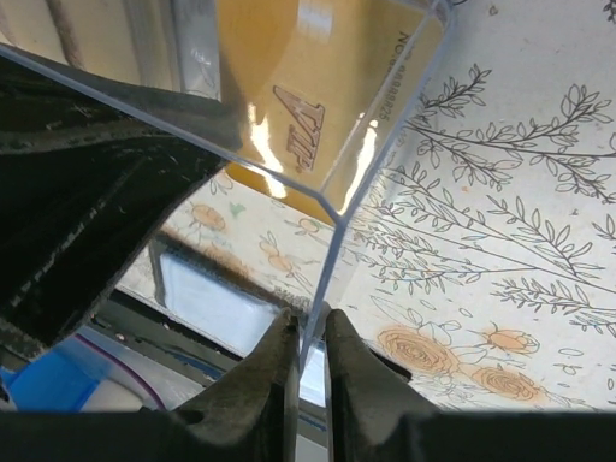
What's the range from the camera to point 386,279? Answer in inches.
Roughly 8 inches

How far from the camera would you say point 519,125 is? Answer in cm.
Roughly 13 centimetres

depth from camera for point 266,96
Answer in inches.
Roughly 6 inches

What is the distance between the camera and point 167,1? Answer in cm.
Roughly 15 centimetres

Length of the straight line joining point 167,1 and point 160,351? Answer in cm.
Roughly 39 centimetres

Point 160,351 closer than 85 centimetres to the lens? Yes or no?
Yes

